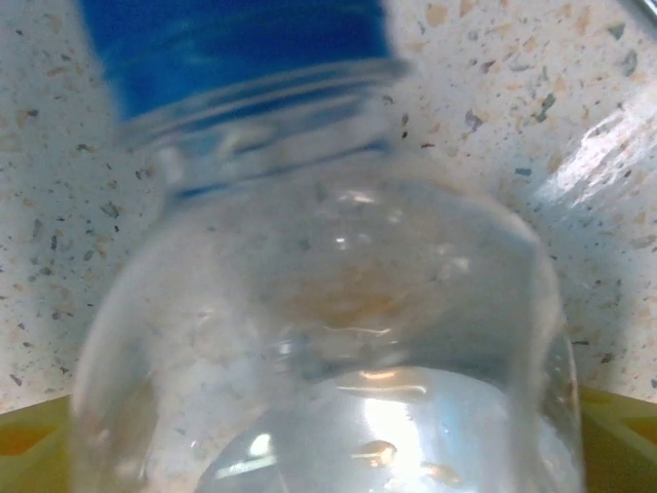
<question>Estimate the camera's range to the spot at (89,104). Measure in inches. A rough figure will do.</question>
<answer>Approximately 3 in.</answer>
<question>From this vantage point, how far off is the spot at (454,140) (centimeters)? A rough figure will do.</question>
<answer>Approximately 7 cm.</answer>
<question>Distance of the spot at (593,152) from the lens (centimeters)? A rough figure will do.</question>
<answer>Approximately 7 cm.</answer>
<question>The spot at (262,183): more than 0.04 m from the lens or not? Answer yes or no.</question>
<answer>Yes.</answer>
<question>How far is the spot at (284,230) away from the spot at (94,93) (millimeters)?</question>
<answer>Approximately 43 mm.</answer>
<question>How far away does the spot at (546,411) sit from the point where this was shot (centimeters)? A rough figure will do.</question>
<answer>Approximately 8 cm.</answer>
